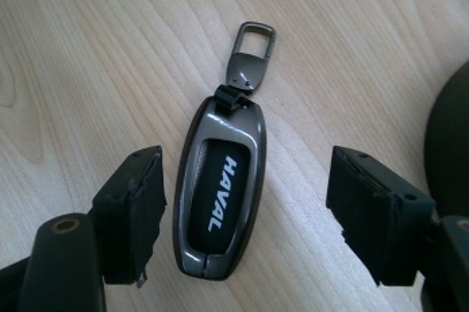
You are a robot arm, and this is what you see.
Q1. How long is the glossy black car key near column 222, row 161, as best you can tell?
A. 223 mm
B. 136 mm
C. 364 mm
D. 595 mm
A1. B. 136 mm

Q2. In this image, is the glossy black car key near column 222, row 161 narrower than 16 mm?
A. No
B. Yes
A2. A. No

